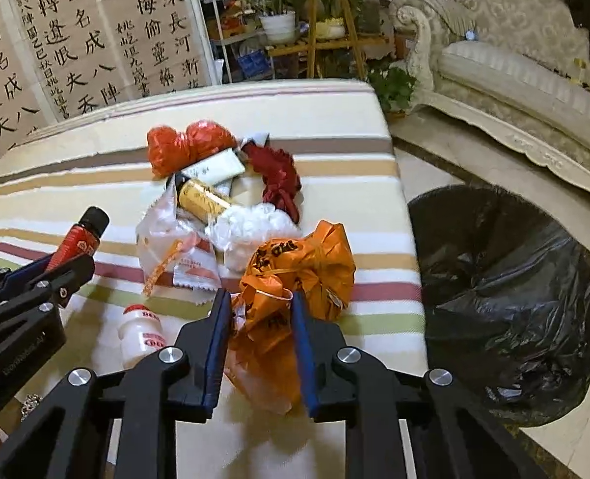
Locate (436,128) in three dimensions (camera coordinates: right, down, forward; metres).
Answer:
(0.767, -0.572, 1.409)

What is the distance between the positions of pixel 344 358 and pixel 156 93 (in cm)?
112.7

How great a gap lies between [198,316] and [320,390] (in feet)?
0.356

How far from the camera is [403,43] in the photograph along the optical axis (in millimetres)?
2109

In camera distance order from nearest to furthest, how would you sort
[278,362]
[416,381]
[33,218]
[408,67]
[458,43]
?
[416,381]
[278,362]
[33,218]
[458,43]
[408,67]

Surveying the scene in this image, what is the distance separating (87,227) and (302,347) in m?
0.158

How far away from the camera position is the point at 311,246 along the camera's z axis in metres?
0.134

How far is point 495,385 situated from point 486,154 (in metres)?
1.388

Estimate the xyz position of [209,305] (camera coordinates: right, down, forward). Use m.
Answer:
(-0.048, 0.038, 0.165)

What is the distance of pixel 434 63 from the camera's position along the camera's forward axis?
1.233 metres

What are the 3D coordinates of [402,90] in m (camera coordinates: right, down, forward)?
(0.527, -0.693, 1.250)

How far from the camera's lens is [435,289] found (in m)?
0.353

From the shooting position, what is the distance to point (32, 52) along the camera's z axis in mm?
519

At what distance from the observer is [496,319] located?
0.273 meters

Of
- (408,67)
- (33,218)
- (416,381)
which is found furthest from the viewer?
(408,67)

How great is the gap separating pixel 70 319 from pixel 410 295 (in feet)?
0.711

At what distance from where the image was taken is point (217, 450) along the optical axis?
0.364 feet

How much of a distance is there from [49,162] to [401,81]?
1.443 meters

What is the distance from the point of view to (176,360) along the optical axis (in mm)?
73

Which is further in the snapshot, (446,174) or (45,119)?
(446,174)

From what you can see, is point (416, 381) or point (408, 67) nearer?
point (416, 381)

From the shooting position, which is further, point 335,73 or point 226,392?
point 335,73

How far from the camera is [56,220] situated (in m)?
0.233
